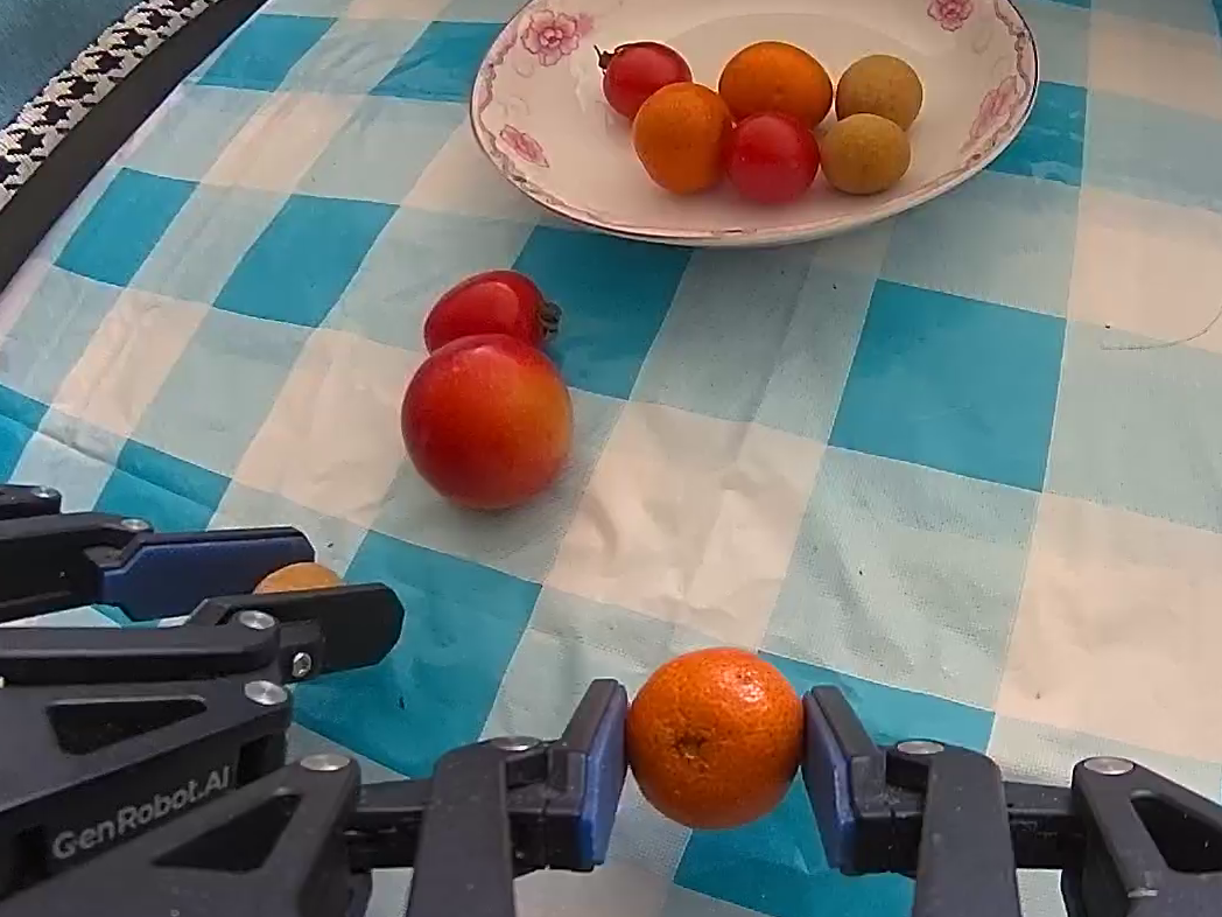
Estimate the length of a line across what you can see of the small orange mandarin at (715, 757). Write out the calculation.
Actual span ≈ 2.9 cm
Endpoints: (715, 648), (715, 830)
Apparent span = 830 - 648 = 182 px
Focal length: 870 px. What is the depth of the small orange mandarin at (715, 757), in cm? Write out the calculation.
Distance from the camera = focal length * actual span / apparent span = 870 * 2.9 / 182 = 13.9 cm
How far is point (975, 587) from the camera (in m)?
0.193
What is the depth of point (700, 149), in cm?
23.4
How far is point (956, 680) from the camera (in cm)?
18.4
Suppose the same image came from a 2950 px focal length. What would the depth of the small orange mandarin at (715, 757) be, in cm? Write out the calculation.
Distance from the camera = focal length * actual span / apparent span = 2950 * 2.9 / 182 = 47.0 cm
